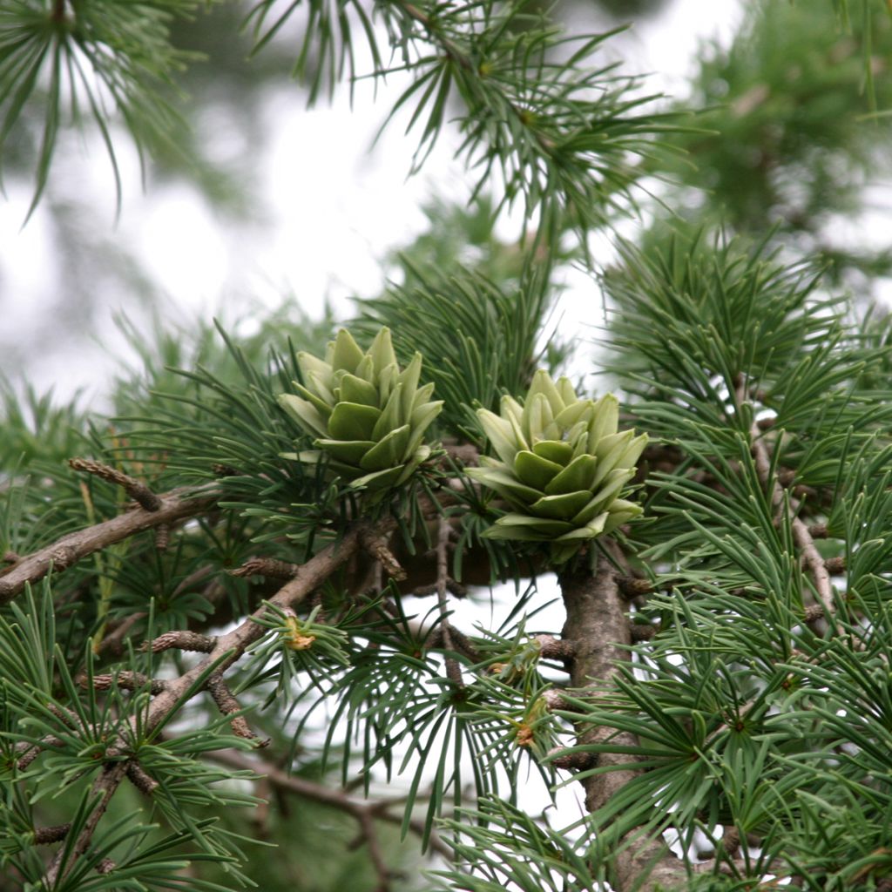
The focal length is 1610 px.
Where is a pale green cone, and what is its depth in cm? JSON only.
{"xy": [558, 466], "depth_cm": 50.3}
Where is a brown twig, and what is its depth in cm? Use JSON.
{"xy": [219, 666], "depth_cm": 46.3}
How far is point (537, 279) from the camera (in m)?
0.631
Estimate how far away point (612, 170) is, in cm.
69.1
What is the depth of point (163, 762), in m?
0.446
